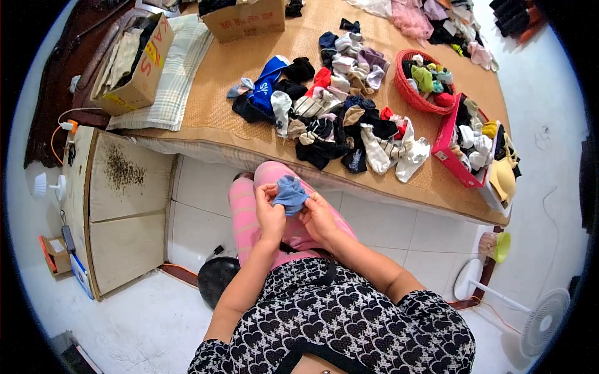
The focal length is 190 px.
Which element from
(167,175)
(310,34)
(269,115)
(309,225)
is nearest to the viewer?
(309,225)

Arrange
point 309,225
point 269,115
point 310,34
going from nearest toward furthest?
point 309,225 < point 269,115 < point 310,34

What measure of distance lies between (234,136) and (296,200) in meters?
0.312

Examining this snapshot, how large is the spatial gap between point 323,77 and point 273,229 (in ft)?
1.644

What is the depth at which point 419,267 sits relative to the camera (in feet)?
2.823

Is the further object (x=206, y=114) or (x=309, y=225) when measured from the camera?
(x=206, y=114)

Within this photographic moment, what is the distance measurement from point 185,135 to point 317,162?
1.536ft

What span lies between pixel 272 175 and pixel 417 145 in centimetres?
48.8

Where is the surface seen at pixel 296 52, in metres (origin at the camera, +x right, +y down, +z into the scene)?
(-0.016, -0.515, 0.617)

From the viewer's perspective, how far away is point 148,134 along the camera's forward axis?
1.867 ft

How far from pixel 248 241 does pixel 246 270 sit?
174mm

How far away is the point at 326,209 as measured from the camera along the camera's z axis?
1.384ft

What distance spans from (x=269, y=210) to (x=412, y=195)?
48.3 cm

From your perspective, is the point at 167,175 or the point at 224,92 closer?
the point at 224,92

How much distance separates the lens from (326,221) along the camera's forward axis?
1.338ft

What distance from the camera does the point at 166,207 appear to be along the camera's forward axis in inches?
38.21

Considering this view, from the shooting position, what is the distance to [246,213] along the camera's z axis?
550 millimetres

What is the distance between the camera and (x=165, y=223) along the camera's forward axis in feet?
3.180

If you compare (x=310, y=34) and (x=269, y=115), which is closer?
(x=269, y=115)

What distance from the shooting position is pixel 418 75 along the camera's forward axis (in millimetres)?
502

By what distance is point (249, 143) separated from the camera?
1.882ft

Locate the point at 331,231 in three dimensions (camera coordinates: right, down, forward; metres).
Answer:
(0.066, 0.101, 0.400)

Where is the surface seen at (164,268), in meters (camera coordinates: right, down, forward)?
(-0.878, 0.545, 0.926)
